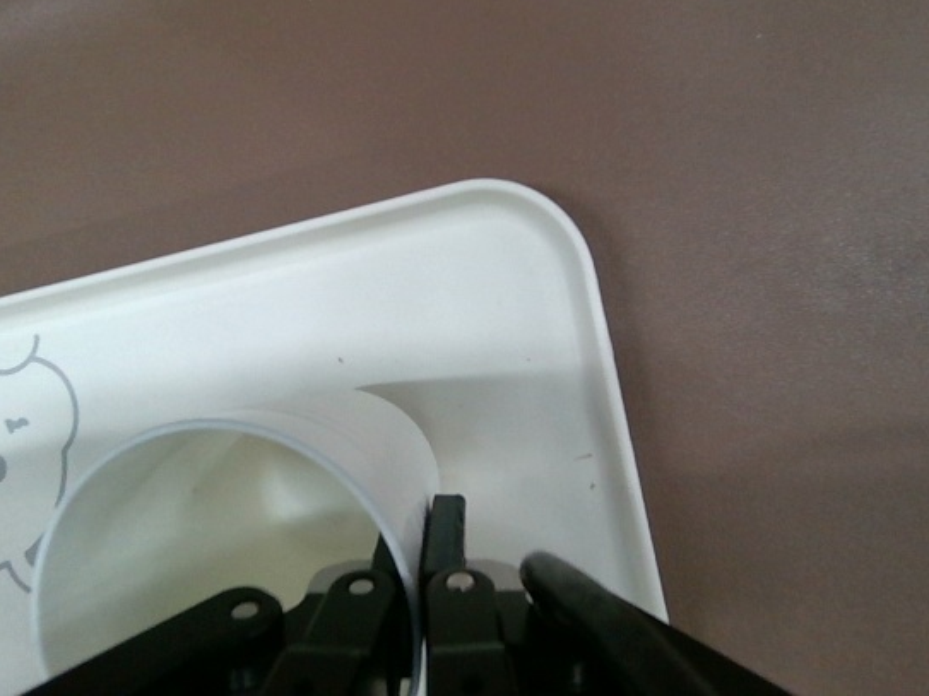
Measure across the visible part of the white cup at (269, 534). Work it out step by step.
True size: about 7.5 cm
Endpoints: (46, 530), (421, 537)
Apparent size = sqrt((421 - 46)^2 + (537 - 530)^2) = 375 px
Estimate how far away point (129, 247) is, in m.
0.233
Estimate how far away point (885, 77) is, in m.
0.186
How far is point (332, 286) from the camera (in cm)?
21.3
